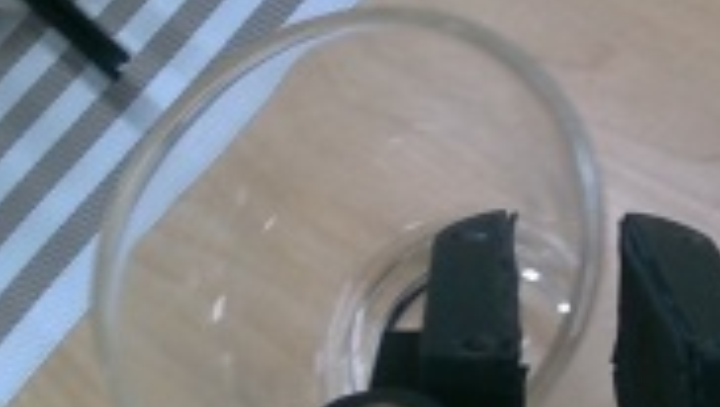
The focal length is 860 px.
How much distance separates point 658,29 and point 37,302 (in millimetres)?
175

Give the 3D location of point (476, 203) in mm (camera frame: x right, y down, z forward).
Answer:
(28, 0, 204)

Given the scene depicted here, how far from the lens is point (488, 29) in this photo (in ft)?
0.722

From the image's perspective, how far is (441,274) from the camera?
0.090m

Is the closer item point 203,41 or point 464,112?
point 464,112

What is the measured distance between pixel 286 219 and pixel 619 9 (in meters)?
0.099

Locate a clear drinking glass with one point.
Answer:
[334,254]

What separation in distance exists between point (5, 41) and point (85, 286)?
0.093 meters

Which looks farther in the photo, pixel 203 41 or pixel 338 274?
pixel 203 41

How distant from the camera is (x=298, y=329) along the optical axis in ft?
0.687

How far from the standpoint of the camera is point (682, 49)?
0.200m

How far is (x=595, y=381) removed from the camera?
178mm

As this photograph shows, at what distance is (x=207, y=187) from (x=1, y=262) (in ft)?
0.210

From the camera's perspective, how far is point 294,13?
0.248 metres

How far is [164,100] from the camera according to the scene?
253 mm

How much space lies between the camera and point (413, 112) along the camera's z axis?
0.217 metres

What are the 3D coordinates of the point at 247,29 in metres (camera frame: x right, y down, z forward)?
(-0.030, -0.049, 0.251)

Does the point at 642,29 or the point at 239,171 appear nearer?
the point at 642,29
